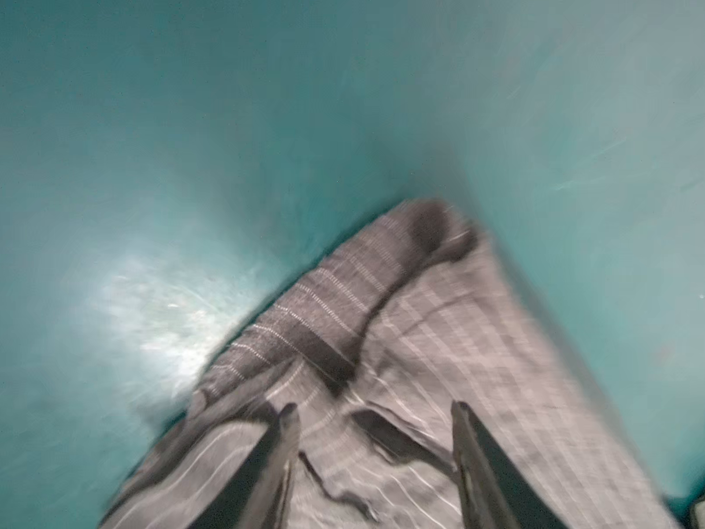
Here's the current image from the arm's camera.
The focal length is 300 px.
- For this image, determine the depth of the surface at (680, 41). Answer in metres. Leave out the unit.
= 0.142
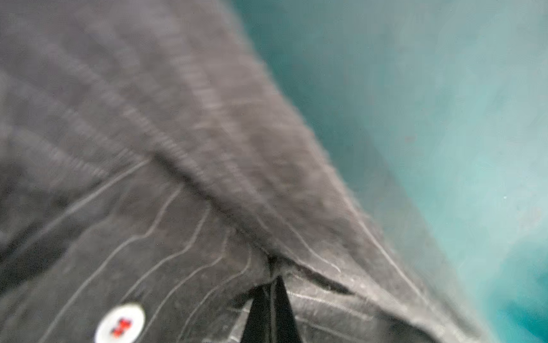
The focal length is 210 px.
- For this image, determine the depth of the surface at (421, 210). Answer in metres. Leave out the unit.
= 0.104
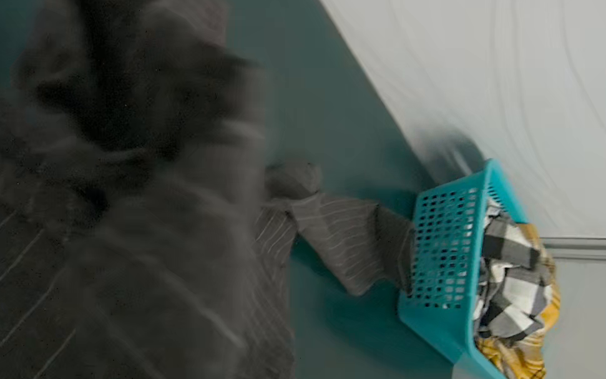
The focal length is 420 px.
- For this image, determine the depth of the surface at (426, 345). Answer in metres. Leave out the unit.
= 0.755
